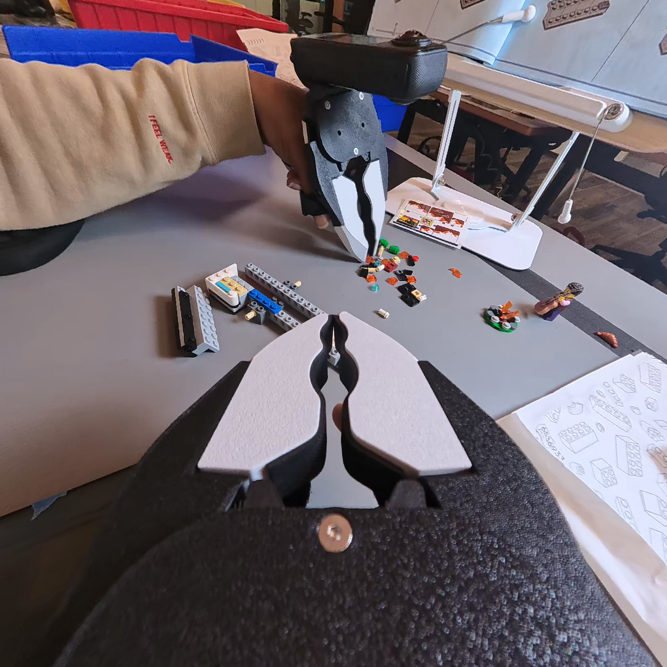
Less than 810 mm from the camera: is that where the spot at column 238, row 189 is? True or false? true
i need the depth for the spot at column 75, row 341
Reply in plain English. Somewhere near 208 mm.
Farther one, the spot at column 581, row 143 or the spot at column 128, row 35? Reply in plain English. Probably the spot at column 581, row 143.
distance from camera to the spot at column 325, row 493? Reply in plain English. Approximately 167 mm.
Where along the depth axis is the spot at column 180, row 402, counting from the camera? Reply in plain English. Close to 190 mm.
